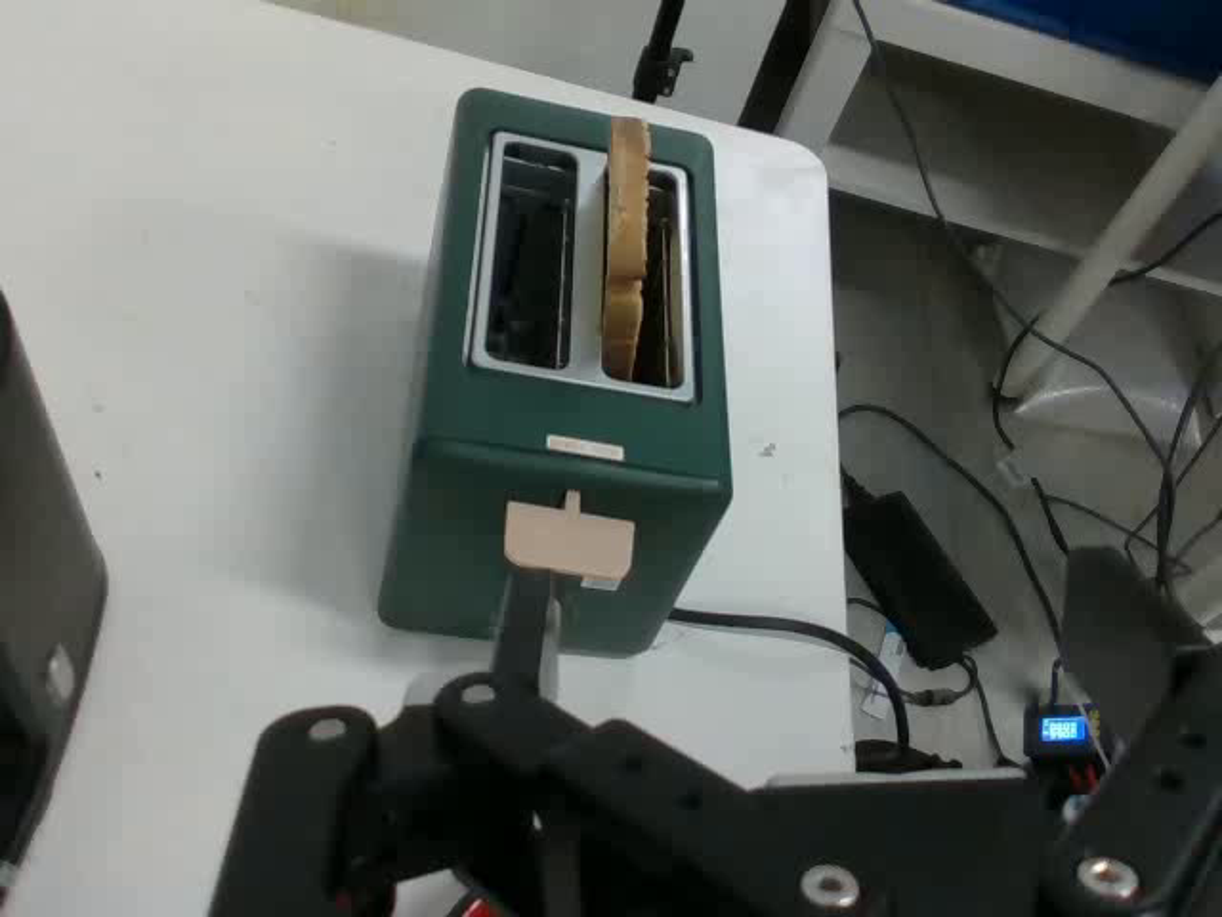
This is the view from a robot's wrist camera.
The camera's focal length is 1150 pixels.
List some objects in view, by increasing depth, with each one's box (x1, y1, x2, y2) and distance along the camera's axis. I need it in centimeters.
1. dark grey appliance: [0, 294, 107, 894]; 44.1 cm
2. green toaster: [378, 90, 731, 655]; 44.8 cm
3. bread slice: [601, 118, 651, 380]; 48.2 cm
4. black power adapter: [844, 474, 997, 671]; 128.4 cm

